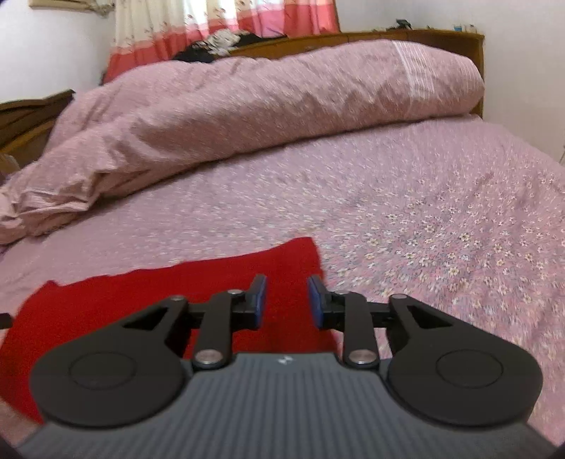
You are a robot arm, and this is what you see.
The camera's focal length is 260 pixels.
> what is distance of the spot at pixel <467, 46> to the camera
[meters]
1.21
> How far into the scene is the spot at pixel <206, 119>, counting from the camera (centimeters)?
47
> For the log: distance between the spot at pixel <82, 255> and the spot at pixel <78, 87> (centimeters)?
214
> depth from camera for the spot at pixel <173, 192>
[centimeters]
47
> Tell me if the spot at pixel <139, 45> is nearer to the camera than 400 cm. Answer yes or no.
yes
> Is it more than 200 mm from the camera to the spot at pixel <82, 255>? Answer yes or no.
yes
